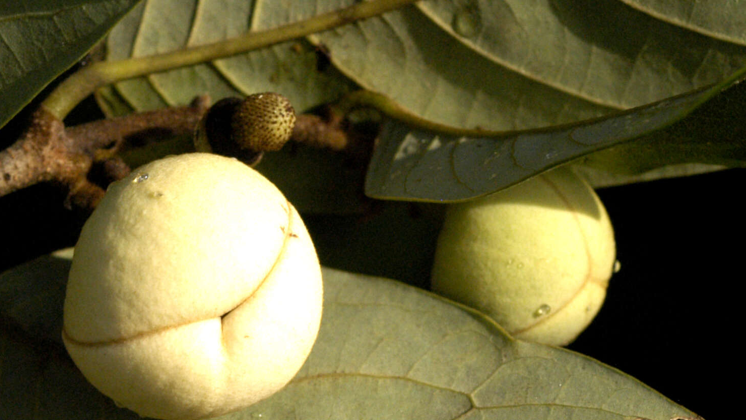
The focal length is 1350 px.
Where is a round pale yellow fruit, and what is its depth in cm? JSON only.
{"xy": [192, 289], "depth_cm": 12.4}
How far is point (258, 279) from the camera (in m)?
0.127
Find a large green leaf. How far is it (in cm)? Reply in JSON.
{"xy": [716, 114], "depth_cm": 12.5}
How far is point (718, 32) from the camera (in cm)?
14.5
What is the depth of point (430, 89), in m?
0.150
